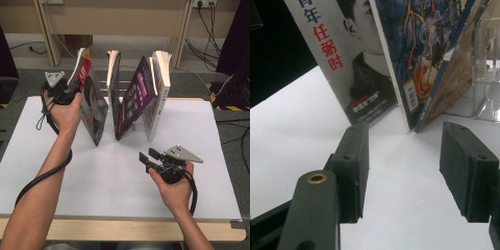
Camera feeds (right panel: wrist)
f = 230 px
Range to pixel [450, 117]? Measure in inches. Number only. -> 12.2
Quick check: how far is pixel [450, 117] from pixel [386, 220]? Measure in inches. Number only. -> 6.6
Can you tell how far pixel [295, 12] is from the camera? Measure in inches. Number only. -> 9.8
